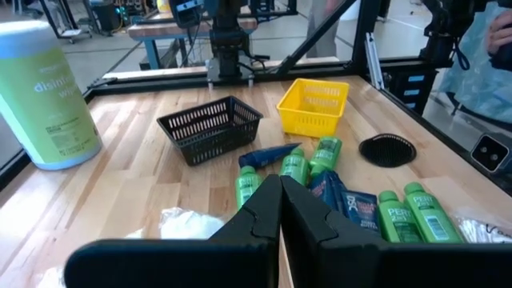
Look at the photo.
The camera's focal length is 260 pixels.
Prompt: What's the distance from my viewpoint to the black disc at (388, 151)? Tell me briefly.
Response: About 0.427 m from the camera.

Prompt: Whats the length of the black basket at (189, 127)
Tell me briefly.
Response: I make the black basket at (189, 127) about 0.161 m.

Prompt: camera to the black basket at (189, 127) distance pls
Tell me briefly.
Response: It's 0.485 m away.

Prompt: Please give distance of the green bottle at (438, 231) from the black basket at (189, 127). Tell me briefly.
Response: I get 0.404 m.

Prompt: In this picture, how far from the camera is the green bottle at (438, 231)? Tell me briefly.
Response: 0.274 m or so.

